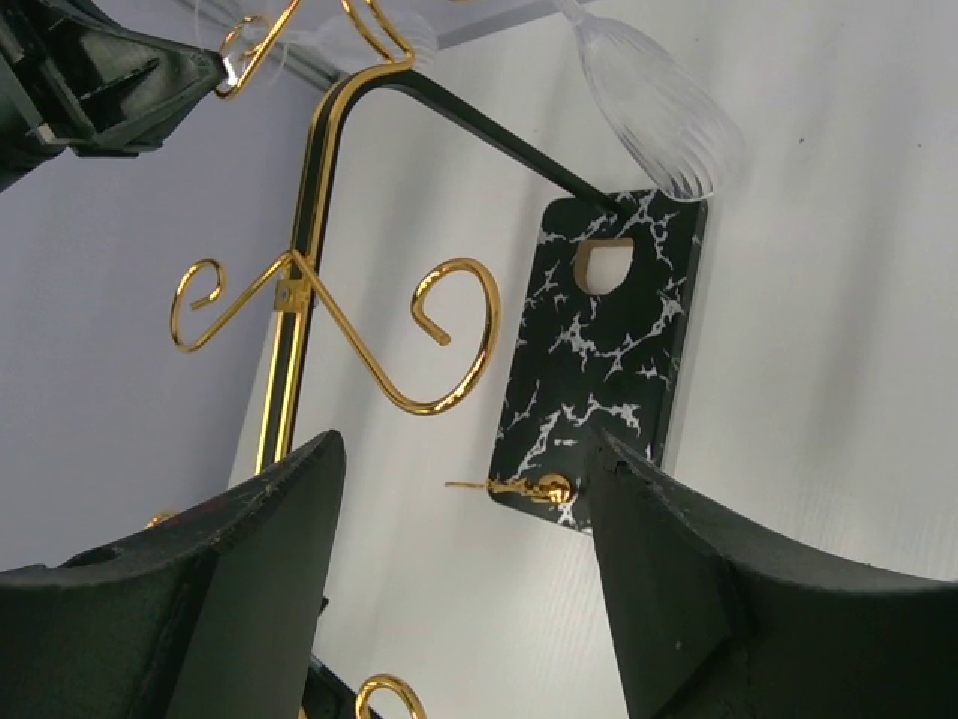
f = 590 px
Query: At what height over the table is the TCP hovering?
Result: 29.2 centimeters
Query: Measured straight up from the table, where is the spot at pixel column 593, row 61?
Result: 19.3 centimeters
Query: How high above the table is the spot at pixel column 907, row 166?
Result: 0.0 centimeters
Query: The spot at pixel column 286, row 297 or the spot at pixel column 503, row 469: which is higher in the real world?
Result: the spot at pixel column 286, row 297
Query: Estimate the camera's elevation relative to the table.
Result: 40.2 centimeters
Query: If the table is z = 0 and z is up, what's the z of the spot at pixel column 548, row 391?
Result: 1.9 centimeters
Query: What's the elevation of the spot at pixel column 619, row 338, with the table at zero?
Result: 1.9 centimeters
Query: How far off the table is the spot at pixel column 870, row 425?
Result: 0.0 centimeters
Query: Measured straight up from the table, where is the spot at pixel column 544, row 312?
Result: 1.9 centimeters
